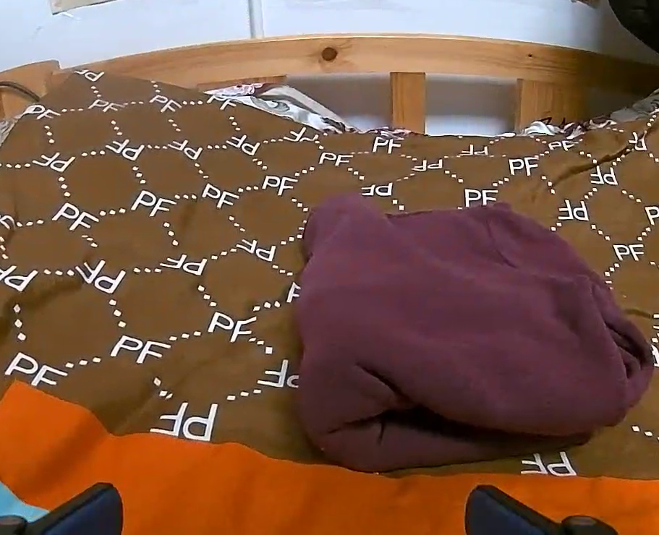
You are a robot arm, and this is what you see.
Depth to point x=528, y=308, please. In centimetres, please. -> Approx. 27.8 cm
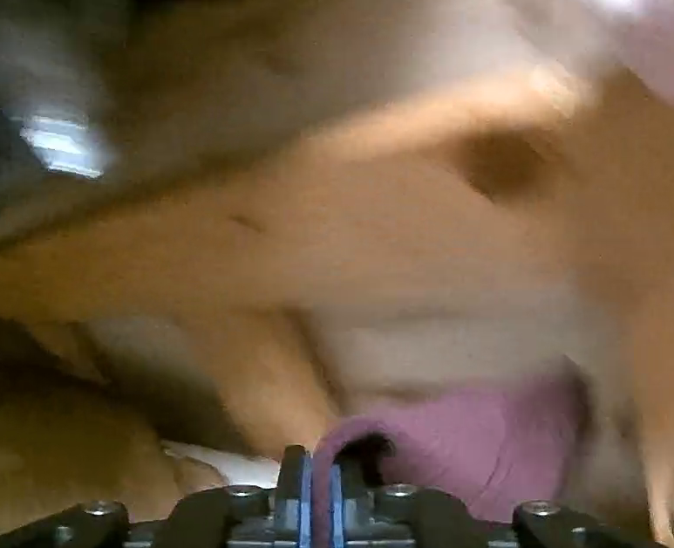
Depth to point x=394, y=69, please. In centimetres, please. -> Approx. 19.8 cm
